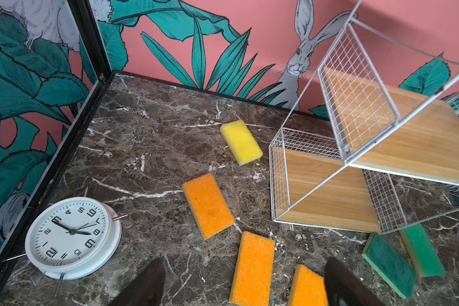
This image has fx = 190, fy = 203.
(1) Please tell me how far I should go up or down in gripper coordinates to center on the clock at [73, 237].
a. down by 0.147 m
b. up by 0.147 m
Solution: a
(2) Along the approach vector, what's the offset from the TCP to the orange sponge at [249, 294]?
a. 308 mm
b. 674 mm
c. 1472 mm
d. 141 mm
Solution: d
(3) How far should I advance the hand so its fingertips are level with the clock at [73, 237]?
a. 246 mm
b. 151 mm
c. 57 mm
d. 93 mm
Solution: b
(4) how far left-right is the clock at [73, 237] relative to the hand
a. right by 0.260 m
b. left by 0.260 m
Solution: b
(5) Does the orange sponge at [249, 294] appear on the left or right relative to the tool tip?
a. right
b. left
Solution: a
